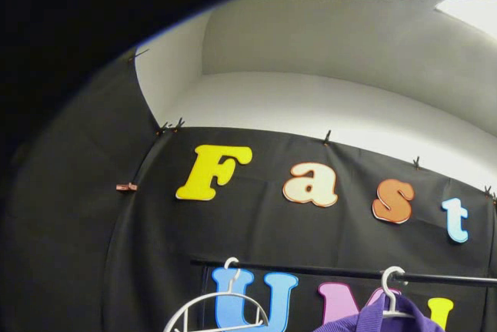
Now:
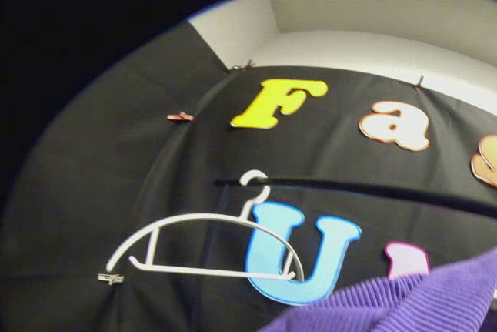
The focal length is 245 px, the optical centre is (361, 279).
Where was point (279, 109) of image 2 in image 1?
[215, 180]
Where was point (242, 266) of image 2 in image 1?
[215, 323]
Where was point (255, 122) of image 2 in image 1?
[196, 194]
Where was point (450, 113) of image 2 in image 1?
[353, 164]
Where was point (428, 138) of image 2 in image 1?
[337, 193]
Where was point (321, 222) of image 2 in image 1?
[267, 278]
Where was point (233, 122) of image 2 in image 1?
[177, 194]
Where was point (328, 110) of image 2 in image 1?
[256, 178]
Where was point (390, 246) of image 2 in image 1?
[322, 287]
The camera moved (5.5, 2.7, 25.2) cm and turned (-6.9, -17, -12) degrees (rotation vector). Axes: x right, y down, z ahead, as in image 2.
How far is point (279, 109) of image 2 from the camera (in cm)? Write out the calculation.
In image 1: (215, 180)
Lens distortion: too large to triangulate
Depth ≈ 69.8 cm
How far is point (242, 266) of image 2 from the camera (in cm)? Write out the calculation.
In image 1: (215, 323)
Lens distortion: too large to triangulate
Depth ≈ 71.9 cm
